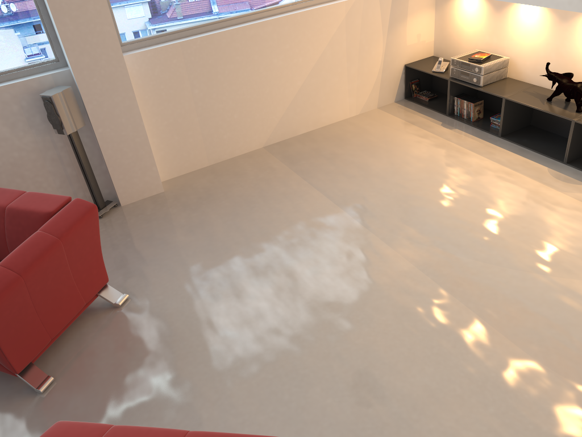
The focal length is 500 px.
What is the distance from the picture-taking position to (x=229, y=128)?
4.90 m

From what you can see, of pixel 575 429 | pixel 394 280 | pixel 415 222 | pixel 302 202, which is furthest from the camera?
pixel 302 202

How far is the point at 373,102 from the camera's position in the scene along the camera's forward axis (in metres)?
5.60

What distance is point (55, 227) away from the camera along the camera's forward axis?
298 centimetres

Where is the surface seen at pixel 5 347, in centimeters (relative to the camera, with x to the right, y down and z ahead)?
(-154, 69, 272)

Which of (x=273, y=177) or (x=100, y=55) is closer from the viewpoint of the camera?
(x=100, y=55)

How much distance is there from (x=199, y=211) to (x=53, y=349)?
1598 millimetres

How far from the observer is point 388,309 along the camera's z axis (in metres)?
3.07

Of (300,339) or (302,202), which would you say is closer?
(300,339)

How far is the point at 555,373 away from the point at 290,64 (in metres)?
3.54

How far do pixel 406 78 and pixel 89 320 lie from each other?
4164mm

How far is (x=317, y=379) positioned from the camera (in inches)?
107

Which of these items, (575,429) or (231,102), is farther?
(231,102)

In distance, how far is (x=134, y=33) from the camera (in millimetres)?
4232

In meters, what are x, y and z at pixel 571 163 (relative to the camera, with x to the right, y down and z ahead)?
(2.33, -0.46, 4.19)

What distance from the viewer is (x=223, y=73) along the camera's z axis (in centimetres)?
463

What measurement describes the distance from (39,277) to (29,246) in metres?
0.19

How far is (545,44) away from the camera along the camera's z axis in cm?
443

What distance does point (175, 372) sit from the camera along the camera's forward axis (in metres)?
2.86

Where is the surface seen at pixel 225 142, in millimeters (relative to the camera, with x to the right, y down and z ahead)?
(-645, -745, 4950)

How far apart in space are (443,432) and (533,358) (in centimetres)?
68

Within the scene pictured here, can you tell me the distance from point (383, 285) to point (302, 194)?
52.5 inches

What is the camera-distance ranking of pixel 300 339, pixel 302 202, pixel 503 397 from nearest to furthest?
pixel 503 397 → pixel 300 339 → pixel 302 202
